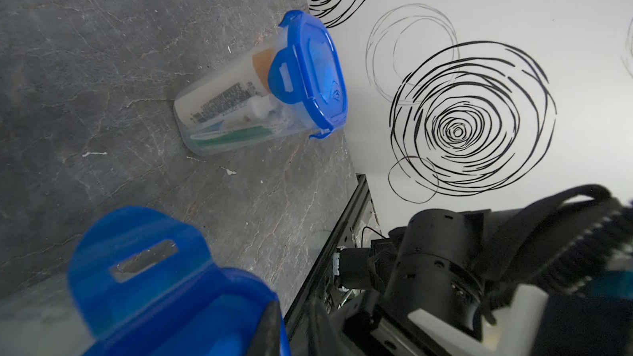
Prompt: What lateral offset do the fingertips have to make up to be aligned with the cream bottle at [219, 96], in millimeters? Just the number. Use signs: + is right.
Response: -60

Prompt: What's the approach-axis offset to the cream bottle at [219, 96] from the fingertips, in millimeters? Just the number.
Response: 157

